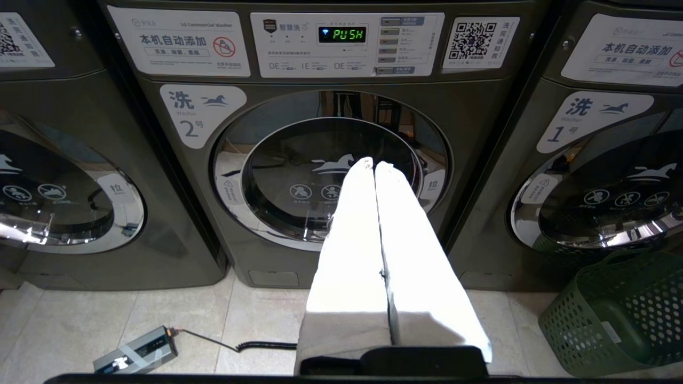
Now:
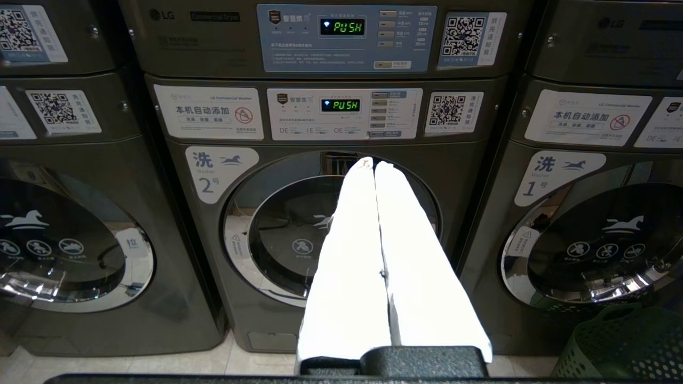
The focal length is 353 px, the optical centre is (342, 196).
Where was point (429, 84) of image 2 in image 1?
[453, 7]
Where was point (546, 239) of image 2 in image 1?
[562, 185]
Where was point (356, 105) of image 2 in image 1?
[361, 35]
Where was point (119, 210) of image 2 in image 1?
[96, 155]
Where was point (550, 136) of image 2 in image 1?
[592, 73]
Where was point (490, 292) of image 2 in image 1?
[495, 235]
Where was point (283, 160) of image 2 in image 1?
[274, 101]
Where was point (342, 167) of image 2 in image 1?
[344, 109]
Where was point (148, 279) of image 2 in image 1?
[141, 221]
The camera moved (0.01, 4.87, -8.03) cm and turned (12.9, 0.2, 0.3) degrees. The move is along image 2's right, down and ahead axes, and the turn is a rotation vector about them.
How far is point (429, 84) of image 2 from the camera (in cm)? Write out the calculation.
Match in image 1: (453, 7)
Lens distortion: small
Without the rotation = (453, 7) rotated by (-12.9, -0.2, -0.3) degrees = (441, 99)
Parallax in y = 99 - 84 = 15 px
Pixels from centre = 99 - 196 = -97 px
Depth = (focal length * move down - pixels from centre * move ahead) / parallax = (353 * 4.87 - (-97) * (-8.03)) / 15 = (1719.11 - 778.91) / 15 = 940.2 / 15 = 62.7 cm
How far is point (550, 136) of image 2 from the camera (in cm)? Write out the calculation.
Match in image 1: (592, 73)
Lens distortion: small
Without the rotation = (592, 73) rotated by (-12.9, -0.2, -0.3) degrees = (577, 156)
Parallax in x = 577 - 550 = 27 px
Pixels from centre = 577 - 342 = 235 px
Depth = (focal length * move right - pixels from centre * move ahead) / parallax = (353 * 0.01 - 235 * (-8.03)) / 27 = (3.53 - (-1887.05)) / 27 = 1890.58 / 27 = 70.0 cm
